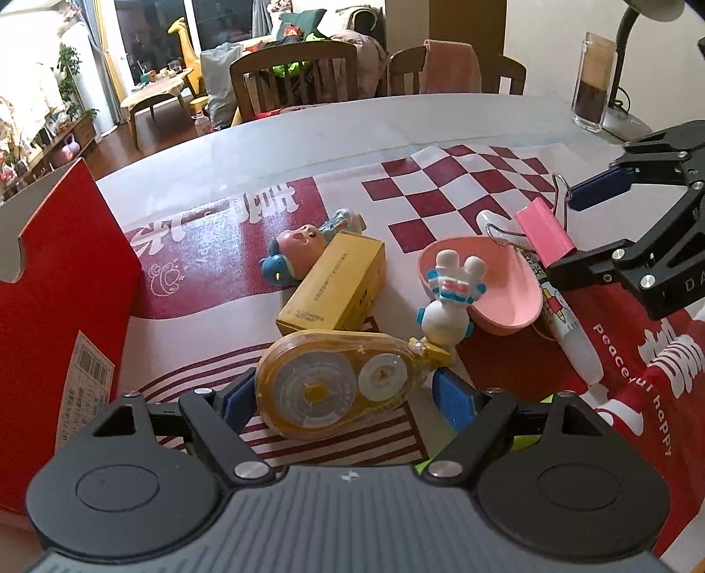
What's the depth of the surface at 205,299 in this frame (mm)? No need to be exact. around 204mm
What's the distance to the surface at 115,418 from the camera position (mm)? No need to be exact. around 74mm
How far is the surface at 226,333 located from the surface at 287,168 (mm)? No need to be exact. around 192mm
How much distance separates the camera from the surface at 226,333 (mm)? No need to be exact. around 187mm
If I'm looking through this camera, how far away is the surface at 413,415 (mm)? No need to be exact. around 149mm
